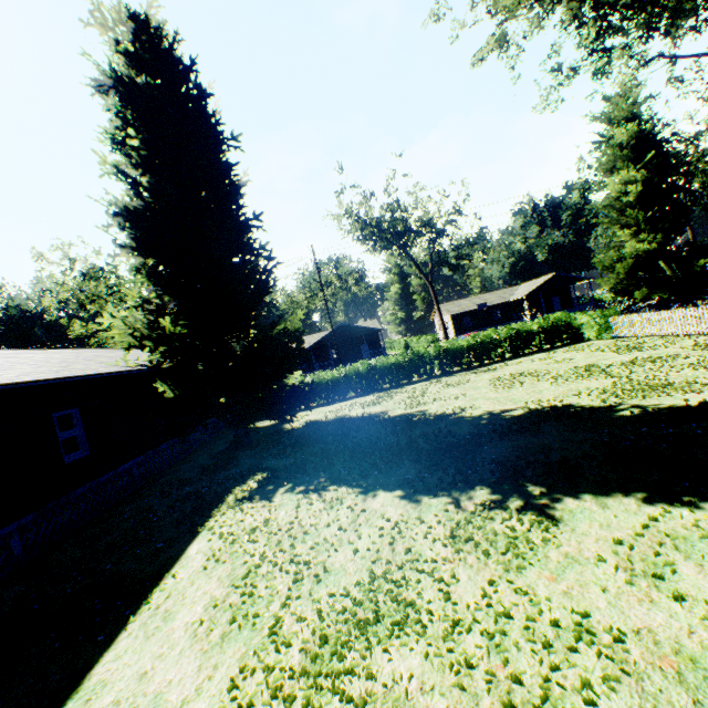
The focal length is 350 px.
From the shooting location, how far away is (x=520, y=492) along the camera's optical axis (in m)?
6.66

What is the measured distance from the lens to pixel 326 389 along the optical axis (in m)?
24.2

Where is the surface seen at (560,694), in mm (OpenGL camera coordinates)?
(1832, -3020, -3143)

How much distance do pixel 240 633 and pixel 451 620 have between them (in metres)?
2.86

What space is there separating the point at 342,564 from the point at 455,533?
75.3 inches

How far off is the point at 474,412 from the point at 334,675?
10.4 meters

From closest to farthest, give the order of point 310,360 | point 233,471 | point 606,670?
point 606,670 → point 233,471 → point 310,360

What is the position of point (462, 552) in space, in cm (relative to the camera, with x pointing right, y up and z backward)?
(164, -299, -532)

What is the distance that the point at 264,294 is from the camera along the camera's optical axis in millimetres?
17766

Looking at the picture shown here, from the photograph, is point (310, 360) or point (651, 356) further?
point (310, 360)

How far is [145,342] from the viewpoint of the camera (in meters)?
13.5

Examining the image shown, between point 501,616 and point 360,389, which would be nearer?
point 501,616

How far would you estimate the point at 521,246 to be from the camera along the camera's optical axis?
2820 inches

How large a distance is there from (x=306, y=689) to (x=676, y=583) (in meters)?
4.23

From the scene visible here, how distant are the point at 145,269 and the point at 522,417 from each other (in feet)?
53.0

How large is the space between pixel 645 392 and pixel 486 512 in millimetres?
7635

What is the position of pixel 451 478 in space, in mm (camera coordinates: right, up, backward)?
(2205, -2803, -7973)

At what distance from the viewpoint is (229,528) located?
323 inches

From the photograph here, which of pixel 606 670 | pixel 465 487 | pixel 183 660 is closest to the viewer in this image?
pixel 606 670

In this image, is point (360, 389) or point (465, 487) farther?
point (360, 389)

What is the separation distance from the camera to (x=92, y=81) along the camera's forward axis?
51.5 feet

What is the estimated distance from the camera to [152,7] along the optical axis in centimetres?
1627

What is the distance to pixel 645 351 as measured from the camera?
53.1 feet
